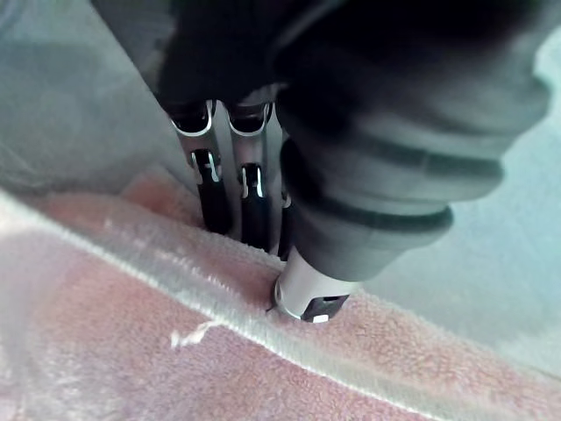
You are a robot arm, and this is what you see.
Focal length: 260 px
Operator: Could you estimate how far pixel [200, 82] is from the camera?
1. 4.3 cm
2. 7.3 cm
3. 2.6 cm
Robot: 2.
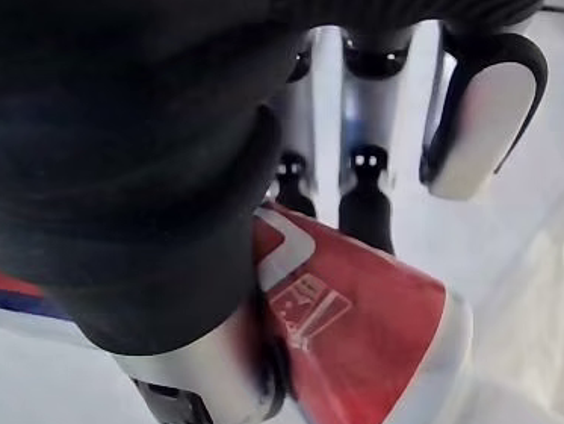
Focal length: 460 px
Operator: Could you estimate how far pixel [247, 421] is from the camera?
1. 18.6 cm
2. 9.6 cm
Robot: 2.
